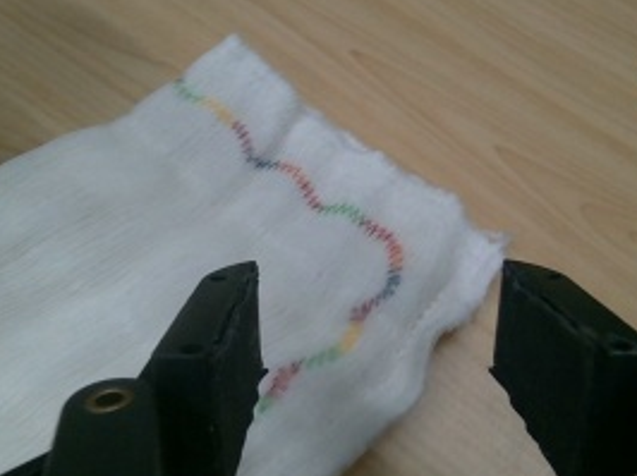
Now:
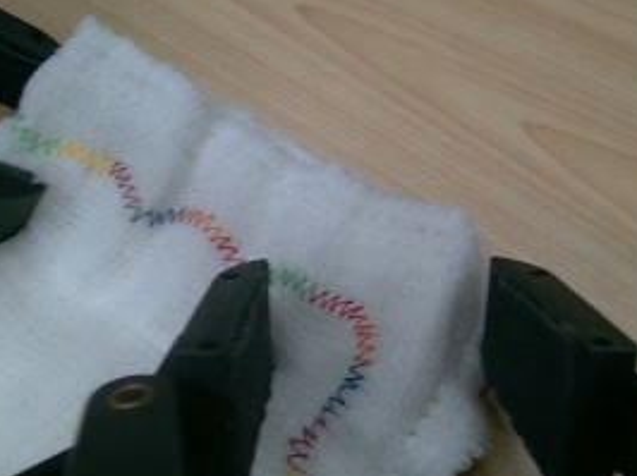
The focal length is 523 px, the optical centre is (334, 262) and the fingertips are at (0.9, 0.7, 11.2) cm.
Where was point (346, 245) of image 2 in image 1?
[384, 198]
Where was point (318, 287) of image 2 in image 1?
[366, 217]
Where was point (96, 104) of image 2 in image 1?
[232, 84]
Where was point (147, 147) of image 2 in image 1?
[260, 117]
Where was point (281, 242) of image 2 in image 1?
[341, 188]
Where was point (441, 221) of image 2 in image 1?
[444, 198]
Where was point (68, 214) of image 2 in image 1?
[202, 150]
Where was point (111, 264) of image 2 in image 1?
[234, 186]
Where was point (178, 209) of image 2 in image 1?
[274, 160]
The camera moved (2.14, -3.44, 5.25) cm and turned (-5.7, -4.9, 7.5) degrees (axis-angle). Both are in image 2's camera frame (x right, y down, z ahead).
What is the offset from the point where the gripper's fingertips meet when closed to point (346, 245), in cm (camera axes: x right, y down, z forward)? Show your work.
Same point in image 1: (384, 198)
Lens distortion: small
Corrected for the turn = (384, 198) rotated by (5.7, 4.9, -7.5) degrees = (418, 134)
Shift in y = 134 - 245 = -111 px
Pixels from centre = 134 - 262 = -128 px
Depth = (focal length · move down - pixels from centre · move ahead) / shift = (523 · (-3.44) - (-128) · 5.25) / (-111) = (-1799.12 - (-672)) / (-111) = -1127.12 / (-111) = 10.2 cm
Right of the camera = (x - centre x) · depth / focal length = (346 - 334) · 10.2 / 523 = 0.2 cm
Down from the camera = (y - centre y) · depth / focal length = (245 - 262) · 10.2 / 523 = -0.3 cm
Offset = (right, down, depth) - fingertips = (0.2, -0.3, 10.2) - (0.9, 0.7, 11.2) = (-0.7, -1.0, -1.0) cm
If I closed now, would that point be between the fingertips? maybe
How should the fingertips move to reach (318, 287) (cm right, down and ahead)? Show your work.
Same point in image 1: (366, 217)
Lens distortion: small
Corrected for the turn = (366, 217) rotated by (5.7, 4.9, -7.5) degrees = (402, 157)
Shift in y = 157 - 287 = -130 px
Pixels from centre = 157 - 262 = -105 px
Depth = (focal length · move down - pixels from centre · move ahead) / shift = (523 · (-3.44) - (-105) · 5.25) / (-130) = (-1799.12 - (-551.25)) / (-130) = -1247.87 / (-130) = 9.6 cm
Right of the camera = (x - centre x) · depth / focal length = (318 - 334) · 9.6 / 523 = -0.3 cm
Down from the camera = (y - centre y) · depth / focal length = (287 - 262) · 9.6 / 523 = 0.5 cm
Offset = (right, down, depth) - fingertips = (-0.3, 0.5, 9.6) - (0.9, 0.7, 11.2) = (-1.2, -0.2, -1.6) cm
If I closed now, would that point be between the fingertips? yes
